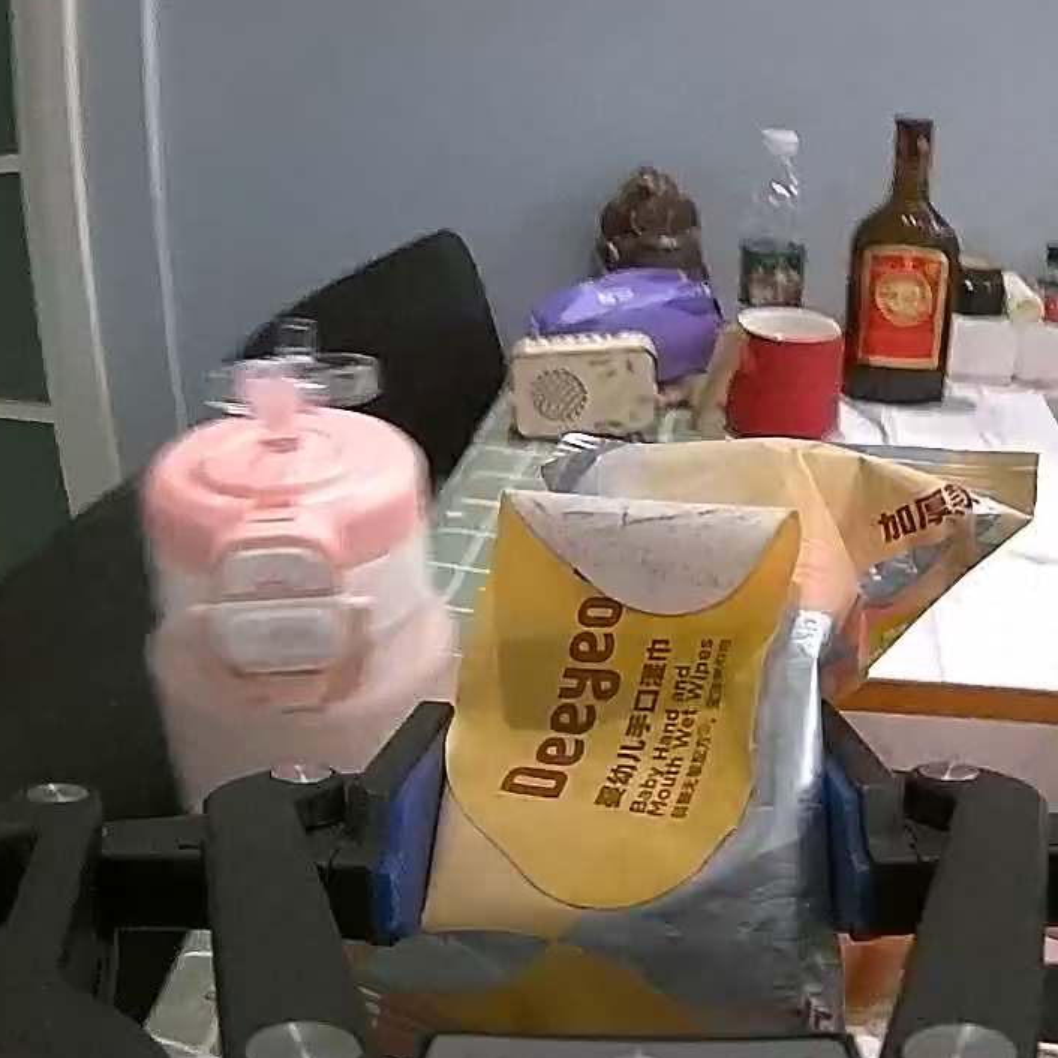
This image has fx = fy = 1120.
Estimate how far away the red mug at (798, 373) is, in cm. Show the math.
Physical size ≈ 8.3 cm
Opposite edges: (736, 368), (841, 378)
Size in the image = √((841 − 736)² + (378 − 368)²) = 105 px
Depth = focal length × physical size ÷ size in the image = 1120 × 8.3 ÷ 105 = 88.5 cm
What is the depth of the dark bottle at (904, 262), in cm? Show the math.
Physical size ≈ 25.1 cm
Opposite edges: (895, 404), (914, 118)
Size in the image = √((914 − 895)² + (404 − 118)²) = 287 px
Depth = focal length × physical size ÷ size in the image = 1120 × 25.1 ÷ 287 = 98.0 cm
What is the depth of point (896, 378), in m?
0.971
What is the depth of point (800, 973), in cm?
10.6
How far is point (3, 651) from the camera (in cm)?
40.4
